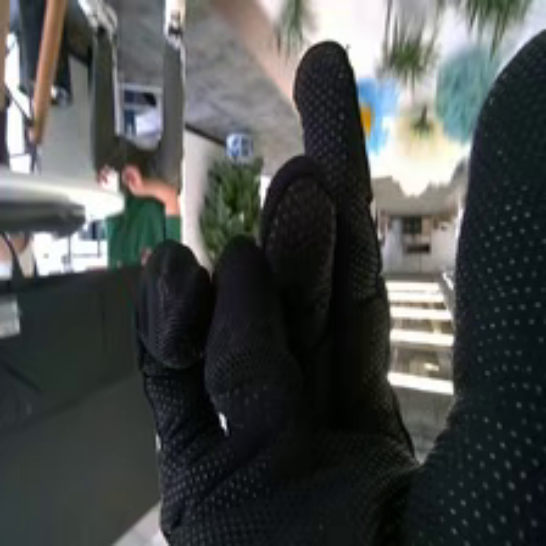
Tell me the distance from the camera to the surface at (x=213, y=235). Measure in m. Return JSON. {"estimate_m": 3.36}
